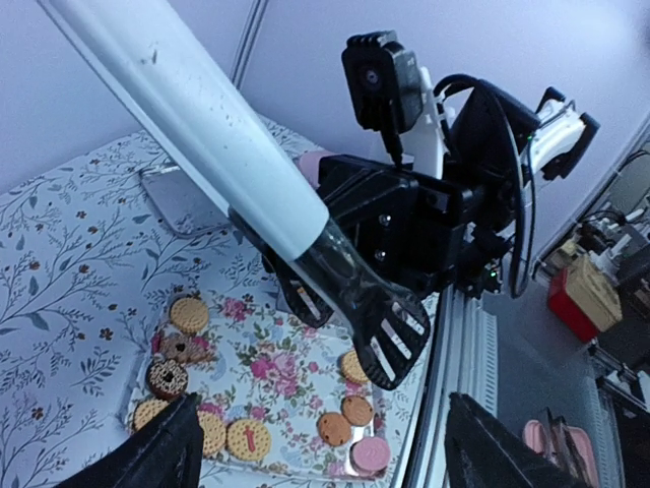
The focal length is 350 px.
Q1. To back the gripper away from the tray at pixel column 274, row 373 along the image's horizontal axis, should it move left or right?
A1. Right

Q2. Which direction should the gripper move sideways to give the tan swirl cookie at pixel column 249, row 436 a wide berth?
A2. Right

Q3. Approaching the tan swirl cookie: gripper up or down in frame?
A3. Down

